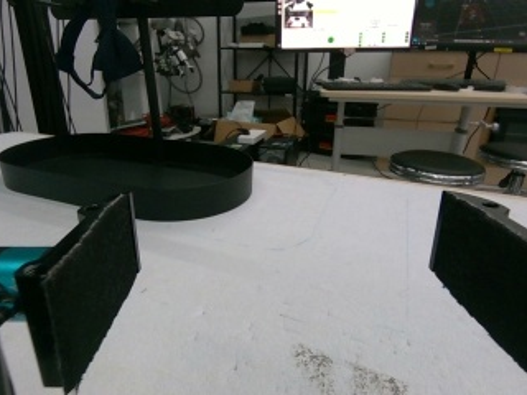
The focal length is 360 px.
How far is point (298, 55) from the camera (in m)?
3.01
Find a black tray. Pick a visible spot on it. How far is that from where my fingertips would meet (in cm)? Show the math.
Where the fingertips would meet: at (274, 218), depth ≈ 11.2 cm
Black tray: at (145, 193), depth ≈ 29.8 cm
Ahead = object depth - fingertip depth = 29.8 - 11.2 = 18.6 cm
Right of the fingertips ≈ -9.3 cm
Down from the fingertips ≈ -1.0 cm
Straight-line distance = sqrt(ahead^2 + right^2 + down^2) = sqrt(18.6^2 + (-9.3)^2 + (-1.0)^2) = 20.8 cm
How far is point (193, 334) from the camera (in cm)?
18.2
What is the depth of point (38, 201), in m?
0.34
